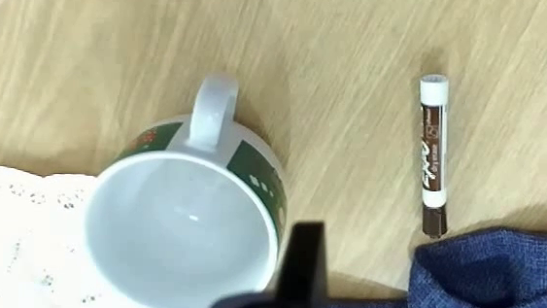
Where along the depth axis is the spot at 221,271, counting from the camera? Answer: The spot at 221,271 sits about 480 mm away.
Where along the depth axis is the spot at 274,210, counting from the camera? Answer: The spot at 274,210 sits about 423 mm away.
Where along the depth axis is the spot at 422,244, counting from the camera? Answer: The spot at 422,244 sits about 503 mm away.
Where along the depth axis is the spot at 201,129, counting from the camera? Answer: The spot at 201,129 sits about 408 mm away.
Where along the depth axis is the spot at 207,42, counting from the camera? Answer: The spot at 207,42 sits about 465 mm away.
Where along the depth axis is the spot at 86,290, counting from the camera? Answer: The spot at 86,290 sits about 568 mm away.
